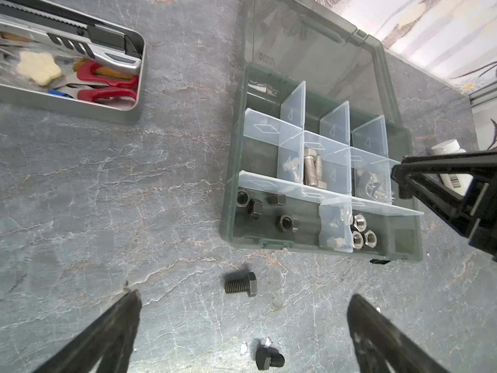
How much approach distance remains between the fingertips and the loose black bolt at x=240, y=284 in centimeters? Format: JSON
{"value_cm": 9.2}
Which side of the fingers is the loose black bolt at x=240, y=284 on, and how far over in centimeters? Format: JSON Positive means right.
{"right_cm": -0.1}
